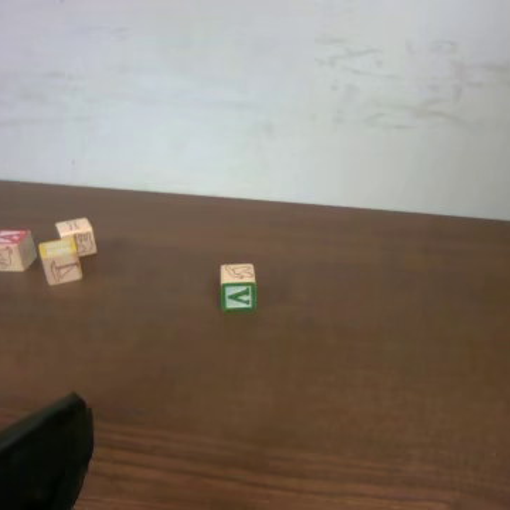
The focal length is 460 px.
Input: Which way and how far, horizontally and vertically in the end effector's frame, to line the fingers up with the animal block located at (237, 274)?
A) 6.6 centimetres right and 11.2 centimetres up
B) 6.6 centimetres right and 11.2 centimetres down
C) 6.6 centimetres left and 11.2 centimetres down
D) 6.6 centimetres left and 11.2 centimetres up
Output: C)
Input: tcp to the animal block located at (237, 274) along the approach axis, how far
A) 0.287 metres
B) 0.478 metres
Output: A)
